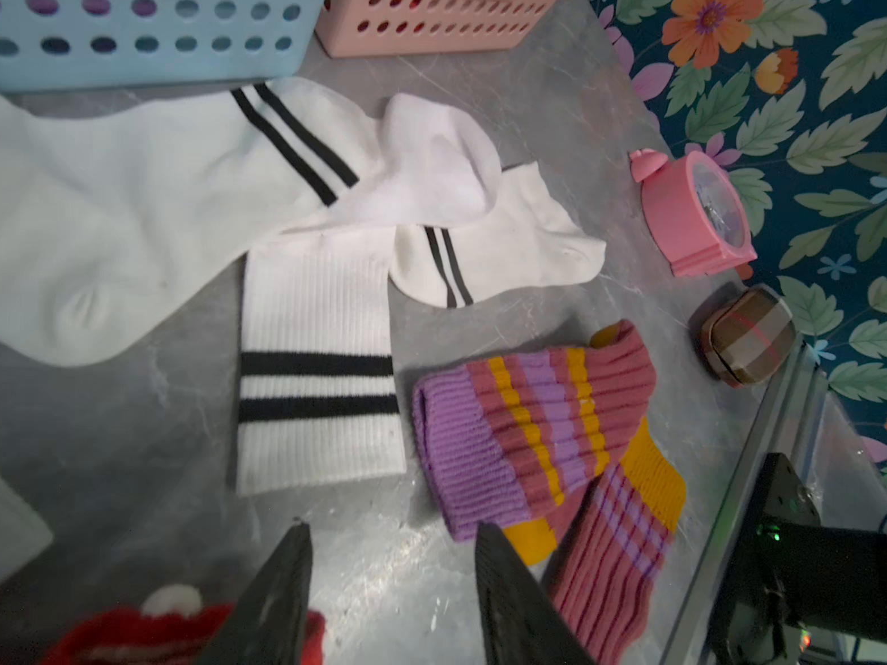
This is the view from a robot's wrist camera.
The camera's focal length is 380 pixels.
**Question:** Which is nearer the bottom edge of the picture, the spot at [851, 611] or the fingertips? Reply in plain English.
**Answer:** The spot at [851, 611] is nearer the bottom of the picture than the fingertips.

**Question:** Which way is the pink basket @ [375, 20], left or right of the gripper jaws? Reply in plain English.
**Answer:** From the hand's current position, the pink basket @ [375, 20] is to the left.

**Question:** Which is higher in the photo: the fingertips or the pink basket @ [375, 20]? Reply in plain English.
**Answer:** In the photo, the pink basket @ [375, 20] appears higher than the fingertips.

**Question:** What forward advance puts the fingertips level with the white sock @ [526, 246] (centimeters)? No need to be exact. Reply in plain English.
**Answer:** Looking down the gripper's axis, the fingertips are behind the white sock @ [526, 246] by 20 centimeters.

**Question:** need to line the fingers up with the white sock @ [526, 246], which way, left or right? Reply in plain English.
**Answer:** In this image, the white sock @ [526, 246] sits on the gripper's right.

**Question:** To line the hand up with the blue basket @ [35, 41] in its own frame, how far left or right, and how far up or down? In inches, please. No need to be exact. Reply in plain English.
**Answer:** The sideways and vertical offset from the gripper's axis to the blue basket @ [35, 41] is 5 inches left and 4 inches up.

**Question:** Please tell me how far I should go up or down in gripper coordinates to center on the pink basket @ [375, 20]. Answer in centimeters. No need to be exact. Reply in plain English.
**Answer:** For the arm to point straight at the pink basket @ [375, 20], its up/down shift in the gripper frame is 14 centimeters up.

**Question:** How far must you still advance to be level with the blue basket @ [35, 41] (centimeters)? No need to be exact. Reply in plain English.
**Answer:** The remaining forward travel before the fingers are even with the blue basket @ [35, 41] is 10 centimeters.

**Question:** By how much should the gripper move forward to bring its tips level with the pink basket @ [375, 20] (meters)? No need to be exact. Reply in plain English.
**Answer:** Counting only the direction the gripper points, the pink basket @ [375, 20] is ahead of the jaw tips by 0.21 meters.

